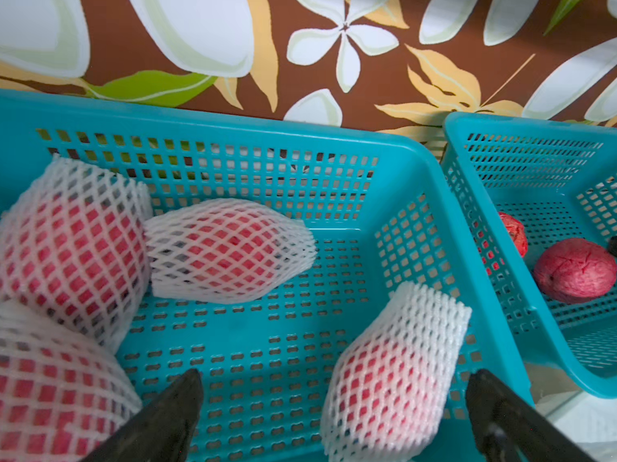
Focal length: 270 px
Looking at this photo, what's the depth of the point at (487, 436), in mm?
80

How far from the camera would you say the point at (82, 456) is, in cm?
14.8

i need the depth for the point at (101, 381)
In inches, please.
6.5

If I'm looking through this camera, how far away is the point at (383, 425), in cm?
16.2

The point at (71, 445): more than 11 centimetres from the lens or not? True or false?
True.

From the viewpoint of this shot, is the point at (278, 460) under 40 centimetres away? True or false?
True.

